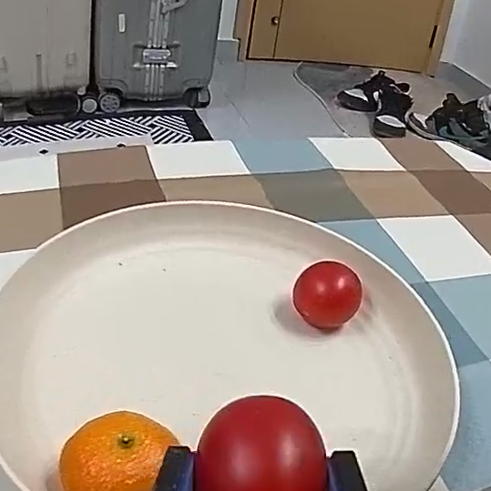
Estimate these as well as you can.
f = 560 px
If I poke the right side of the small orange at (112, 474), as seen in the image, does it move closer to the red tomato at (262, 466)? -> no
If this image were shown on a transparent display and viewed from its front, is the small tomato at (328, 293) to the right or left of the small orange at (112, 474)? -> right
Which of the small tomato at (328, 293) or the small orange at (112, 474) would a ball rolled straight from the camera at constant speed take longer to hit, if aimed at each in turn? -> the small tomato
